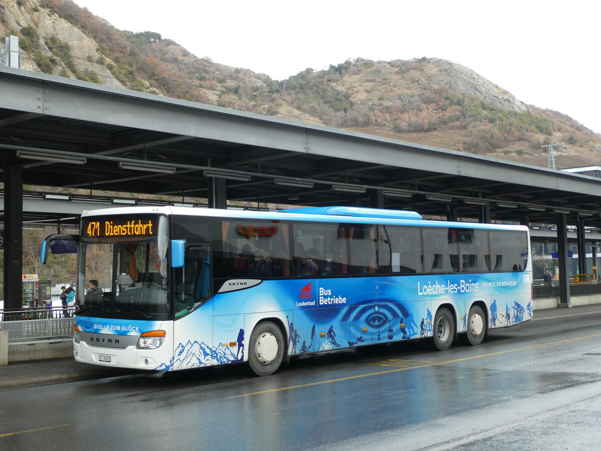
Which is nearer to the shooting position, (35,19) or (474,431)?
(474,431)

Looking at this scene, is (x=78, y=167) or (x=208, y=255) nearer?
(x=208, y=255)

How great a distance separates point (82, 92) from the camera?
1295 centimetres

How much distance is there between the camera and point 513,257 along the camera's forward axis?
19125 millimetres

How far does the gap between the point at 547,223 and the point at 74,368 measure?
159 ft

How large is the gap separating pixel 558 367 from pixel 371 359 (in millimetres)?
4321

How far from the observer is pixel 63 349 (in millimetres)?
15391

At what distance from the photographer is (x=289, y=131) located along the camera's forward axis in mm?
16922

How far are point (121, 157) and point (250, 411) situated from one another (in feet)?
27.5

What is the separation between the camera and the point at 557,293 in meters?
34.8

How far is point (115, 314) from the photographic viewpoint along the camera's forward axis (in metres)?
11.4

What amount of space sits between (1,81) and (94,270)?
4678mm

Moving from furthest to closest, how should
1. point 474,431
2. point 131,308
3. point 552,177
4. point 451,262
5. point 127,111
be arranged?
point 552,177, point 451,262, point 127,111, point 131,308, point 474,431

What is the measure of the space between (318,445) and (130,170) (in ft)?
50.5

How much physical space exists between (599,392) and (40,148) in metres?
11.9

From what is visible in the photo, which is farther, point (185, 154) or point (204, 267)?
point (185, 154)

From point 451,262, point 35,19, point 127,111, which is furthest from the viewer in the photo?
point 35,19

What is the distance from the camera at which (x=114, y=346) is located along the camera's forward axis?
37.1 ft

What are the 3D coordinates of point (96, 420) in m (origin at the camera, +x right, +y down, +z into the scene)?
(-2.76, 2.63, 8.63)

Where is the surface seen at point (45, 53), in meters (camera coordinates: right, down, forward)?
(-26.72, -17.96, 66.88)

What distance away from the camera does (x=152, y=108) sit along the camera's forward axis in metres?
14.1

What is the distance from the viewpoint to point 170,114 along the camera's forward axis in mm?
14398

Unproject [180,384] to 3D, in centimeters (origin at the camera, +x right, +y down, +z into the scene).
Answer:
(-225, 298, 1196)
